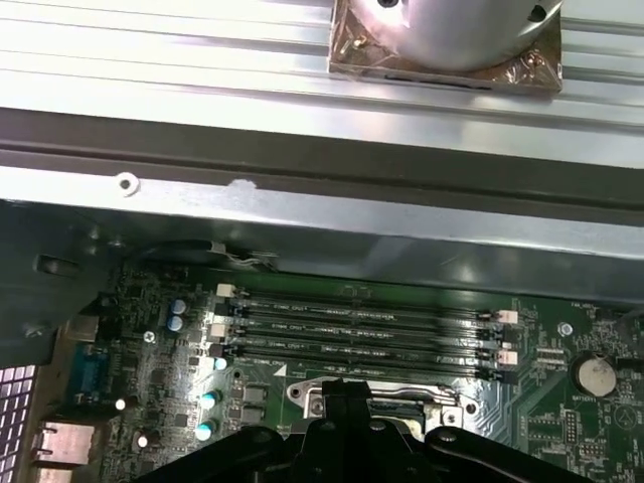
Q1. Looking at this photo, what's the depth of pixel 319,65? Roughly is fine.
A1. I'd say 11 in.

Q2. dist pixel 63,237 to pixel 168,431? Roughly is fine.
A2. That's roughly 5 in.

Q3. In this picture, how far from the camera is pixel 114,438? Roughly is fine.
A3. Roughly 8 in.

